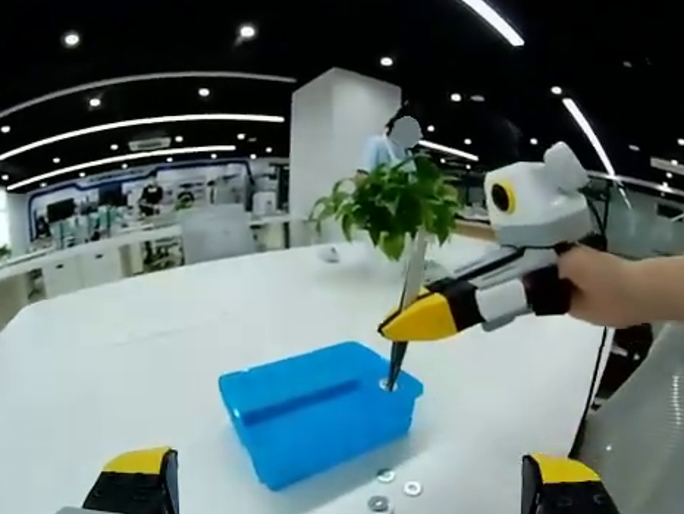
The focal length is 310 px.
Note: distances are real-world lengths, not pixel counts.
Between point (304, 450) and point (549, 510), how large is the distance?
0.622 feet

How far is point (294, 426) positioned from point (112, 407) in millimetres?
240

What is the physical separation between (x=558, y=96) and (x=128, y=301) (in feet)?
13.576

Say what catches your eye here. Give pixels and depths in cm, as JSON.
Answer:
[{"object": "container", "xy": [307, 416], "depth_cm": 28.5}, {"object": "tweezers", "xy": [408, 298], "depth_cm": 21.2}]

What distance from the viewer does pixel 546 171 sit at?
0.597 ft

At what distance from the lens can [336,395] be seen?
32.1cm

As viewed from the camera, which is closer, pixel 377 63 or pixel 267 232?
pixel 377 63

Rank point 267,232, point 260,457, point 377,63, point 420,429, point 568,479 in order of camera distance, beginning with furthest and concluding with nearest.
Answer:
point 267,232, point 377,63, point 420,429, point 260,457, point 568,479

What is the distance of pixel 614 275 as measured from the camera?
0.531 feet

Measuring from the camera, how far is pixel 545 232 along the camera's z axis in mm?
178

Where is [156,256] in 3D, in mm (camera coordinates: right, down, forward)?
(-2649, -104, 3877)

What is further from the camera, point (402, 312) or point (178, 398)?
point (178, 398)

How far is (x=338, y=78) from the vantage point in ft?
9.597

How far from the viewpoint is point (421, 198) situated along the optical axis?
714mm

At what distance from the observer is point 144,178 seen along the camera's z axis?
4201 millimetres

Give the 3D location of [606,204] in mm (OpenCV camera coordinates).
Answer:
(4449, -1121, 3818)

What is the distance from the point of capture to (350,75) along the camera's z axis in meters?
2.984

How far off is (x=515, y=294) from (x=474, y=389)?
0.210 metres
